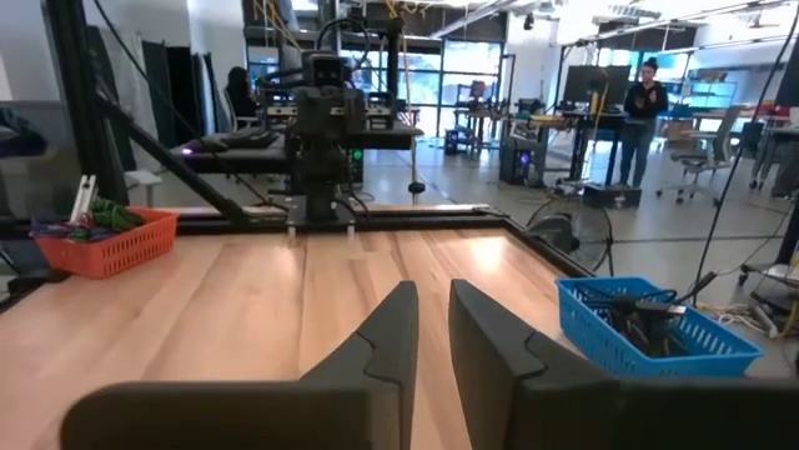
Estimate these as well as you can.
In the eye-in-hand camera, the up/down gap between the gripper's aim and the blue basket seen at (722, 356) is 0.16 metres down.
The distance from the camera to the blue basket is 0.33 metres.
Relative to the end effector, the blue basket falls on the right.
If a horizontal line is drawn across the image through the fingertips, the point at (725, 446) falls below it.
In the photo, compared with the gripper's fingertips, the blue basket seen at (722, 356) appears lower.
